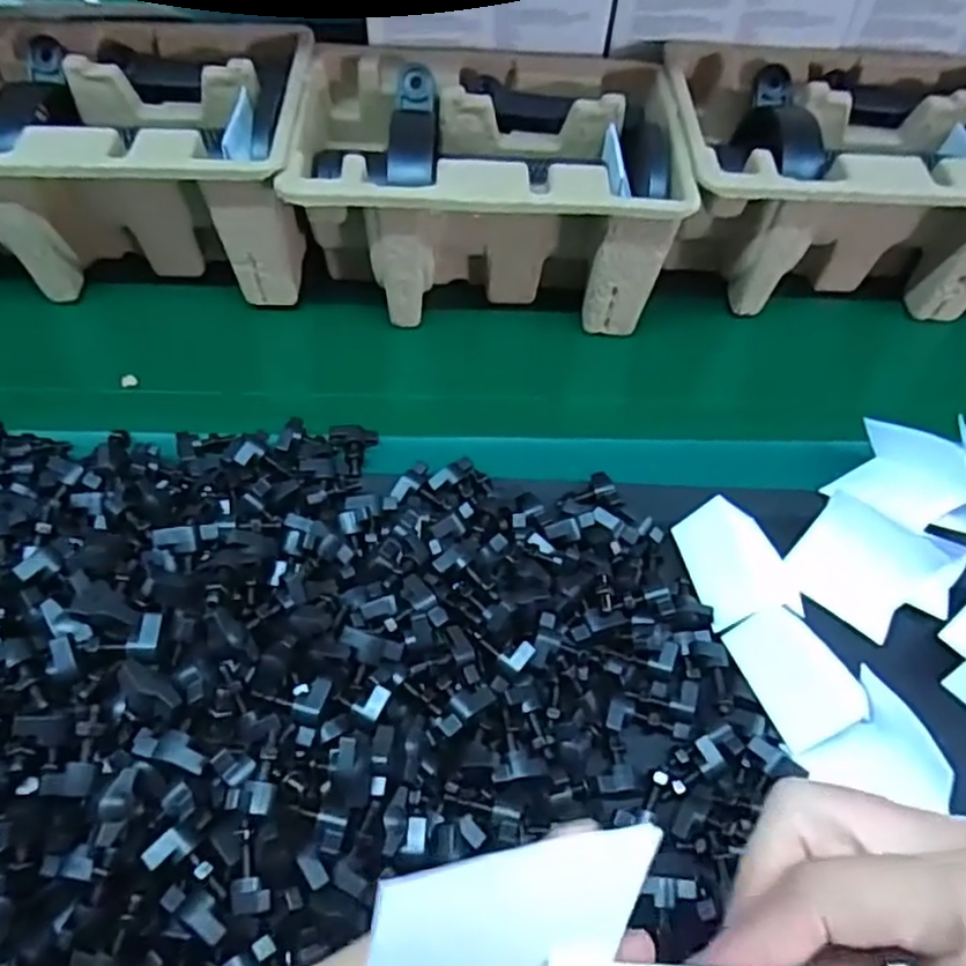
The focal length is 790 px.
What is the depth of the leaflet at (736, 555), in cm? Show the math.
Opposite edges: (671, 529), (803, 615)
Real span: about 7.8 cm
Span in pixels = sqrt((803 - 671)^2 + (615 - 529)^2) = 158 px
Distance = focal length * real span / span in pixels = 790 * 7.8 / 158 = 39.0 cm
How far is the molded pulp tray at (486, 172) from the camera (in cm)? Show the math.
Opposite edges: (274, 182), (700, 201)
Real span: about 26.8 cm
Span in pixels = sqrt((700 - 274)^2 + (201 - 182)^2) = 426 px
Distance = focal length * real span / span in pixels = 790 * 26.8 / 426 = 49.7 cm
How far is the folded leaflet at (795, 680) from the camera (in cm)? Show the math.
Opposite edges: (759, 611), (835, 735)
Real span: about 6.6 cm
Span in pixels = sqrt((835 - 759)^2 + (735 - 611)^2) = 145 px
Distance = focal length * real span / span in pixels = 790 * 6.6 / 145 = 36.0 cm
